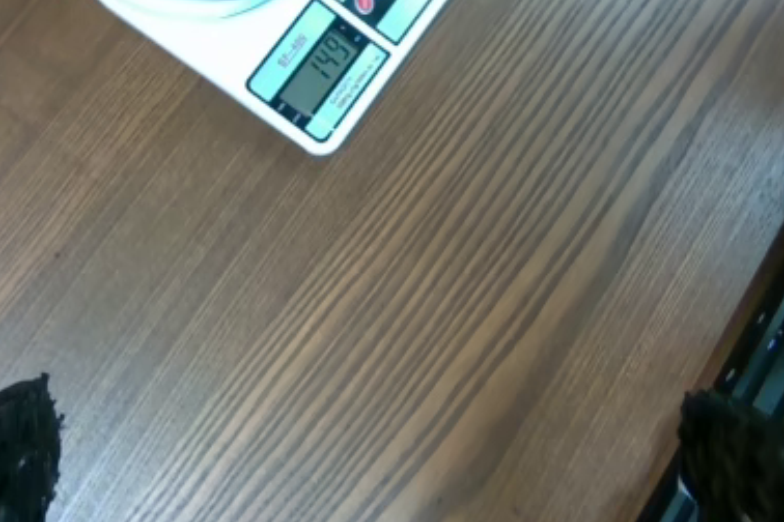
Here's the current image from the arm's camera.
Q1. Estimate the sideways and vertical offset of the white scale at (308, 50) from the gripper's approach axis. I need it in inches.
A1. 1.7 to the left / 1.1 down

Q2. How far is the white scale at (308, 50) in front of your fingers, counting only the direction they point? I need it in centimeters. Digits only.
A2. 30.4

